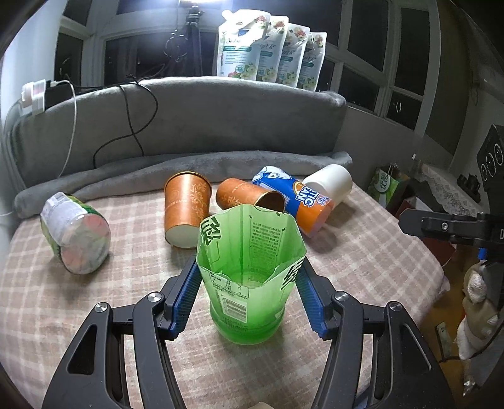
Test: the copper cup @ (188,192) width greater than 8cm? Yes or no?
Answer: no
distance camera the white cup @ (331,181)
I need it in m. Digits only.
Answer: 0.295
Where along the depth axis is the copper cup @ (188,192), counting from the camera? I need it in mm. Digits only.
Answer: 232
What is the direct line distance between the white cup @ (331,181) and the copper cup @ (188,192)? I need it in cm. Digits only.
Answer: 22.1
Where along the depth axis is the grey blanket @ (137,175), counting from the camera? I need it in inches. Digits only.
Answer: 11.7
